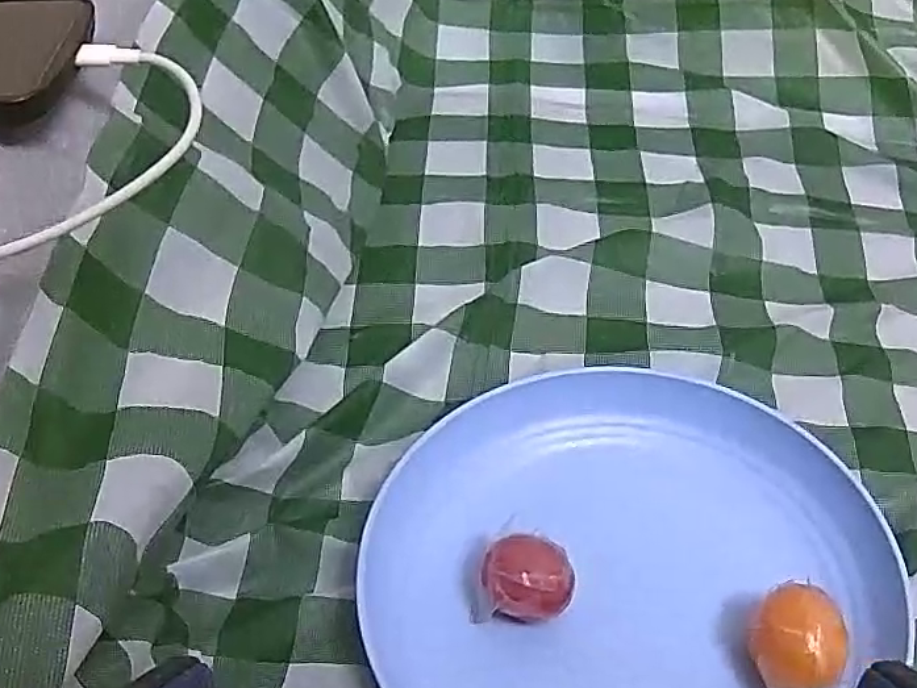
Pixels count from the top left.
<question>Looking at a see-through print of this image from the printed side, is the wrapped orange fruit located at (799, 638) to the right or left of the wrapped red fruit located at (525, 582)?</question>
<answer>right</answer>
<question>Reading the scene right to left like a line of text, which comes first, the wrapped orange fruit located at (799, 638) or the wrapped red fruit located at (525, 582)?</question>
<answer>the wrapped orange fruit</answer>
